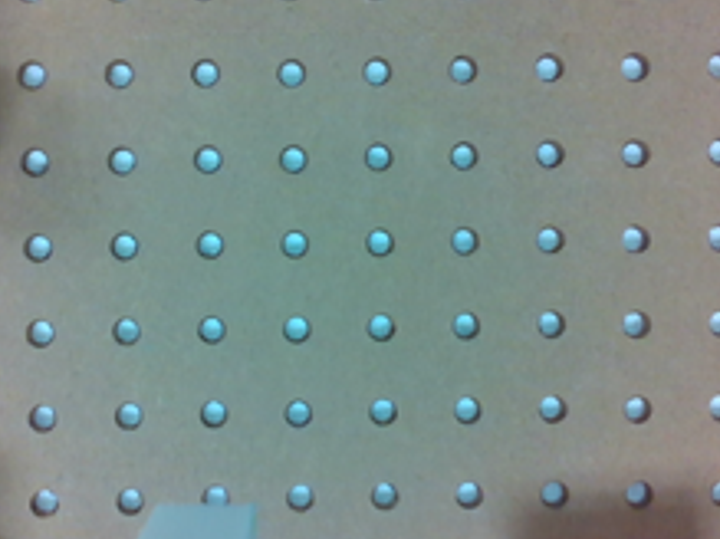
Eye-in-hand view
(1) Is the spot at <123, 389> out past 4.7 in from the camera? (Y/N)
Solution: Y
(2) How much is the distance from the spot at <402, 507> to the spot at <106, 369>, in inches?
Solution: 3.9 in
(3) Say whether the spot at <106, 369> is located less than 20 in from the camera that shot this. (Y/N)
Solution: Y
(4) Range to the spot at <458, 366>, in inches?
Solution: 12.0 in
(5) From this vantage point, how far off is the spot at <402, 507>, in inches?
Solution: 12.0 in
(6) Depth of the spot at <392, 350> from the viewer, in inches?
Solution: 11.9 in
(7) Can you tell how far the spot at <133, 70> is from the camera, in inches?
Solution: 11.7 in
